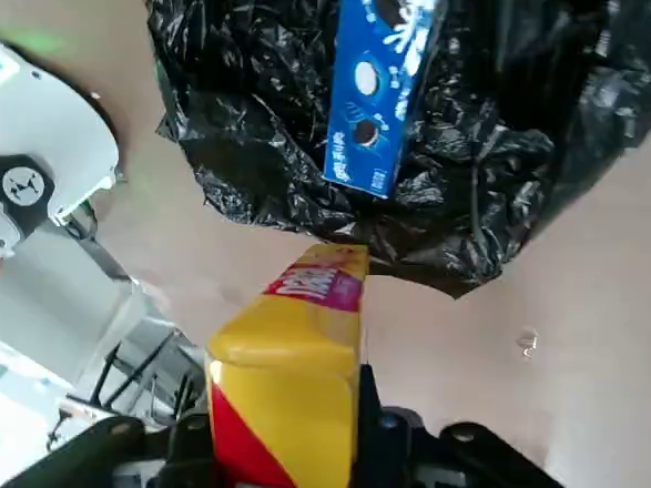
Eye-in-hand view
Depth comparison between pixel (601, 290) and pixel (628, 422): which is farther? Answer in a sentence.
Of pixel (601, 290) and pixel (628, 422), the one with the larger depth is pixel (628, 422).
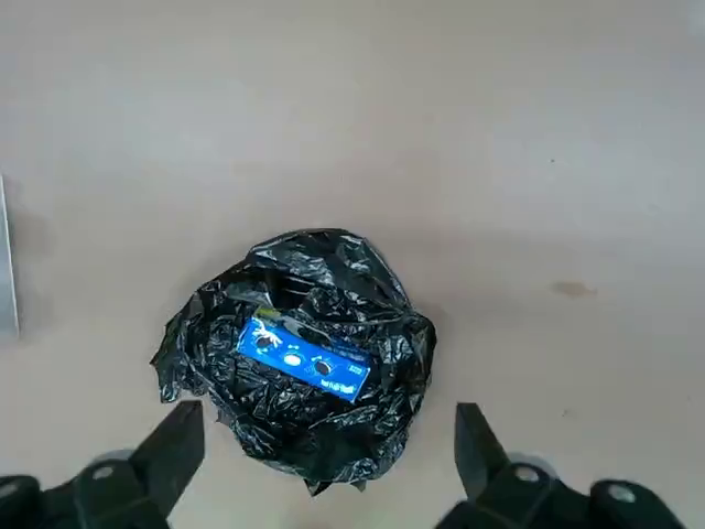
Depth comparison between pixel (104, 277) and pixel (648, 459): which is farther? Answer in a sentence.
Of pixel (104, 277) and pixel (648, 459), the one with the larger depth is pixel (648, 459).
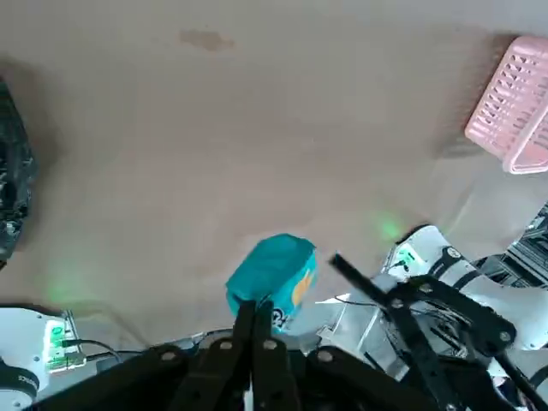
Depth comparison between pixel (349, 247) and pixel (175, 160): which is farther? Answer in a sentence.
Of pixel (349, 247) and pixel (175, 160), the one with the larger depth is pixel (349, 247).
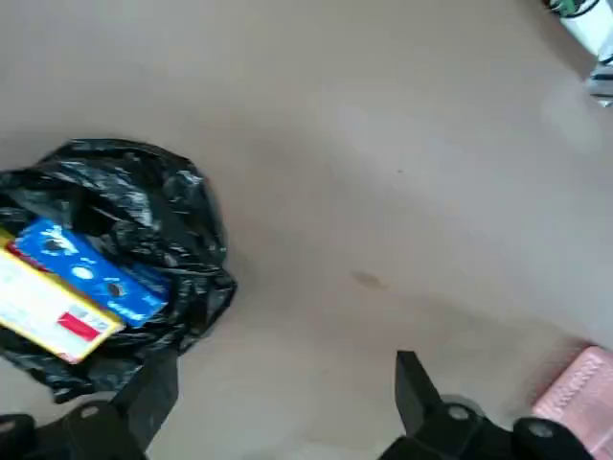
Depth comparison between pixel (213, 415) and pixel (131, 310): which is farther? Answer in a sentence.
Of pixel (213, 415) and pixel (131, 310), the one with the larger depth is pixel (213, 415).
